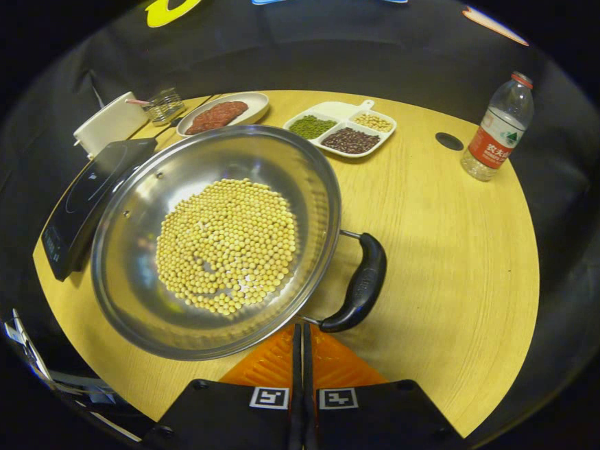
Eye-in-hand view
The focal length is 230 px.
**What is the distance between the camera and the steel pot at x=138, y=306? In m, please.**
roughly 0.161 m

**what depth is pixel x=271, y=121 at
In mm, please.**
roughly 385 mm

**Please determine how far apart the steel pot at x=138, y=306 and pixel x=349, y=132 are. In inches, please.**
roughly 15.2 in

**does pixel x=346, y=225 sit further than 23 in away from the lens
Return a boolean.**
false

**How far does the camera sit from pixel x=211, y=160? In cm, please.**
roughly 25.1 cm

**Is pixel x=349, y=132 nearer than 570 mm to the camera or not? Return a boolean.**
true

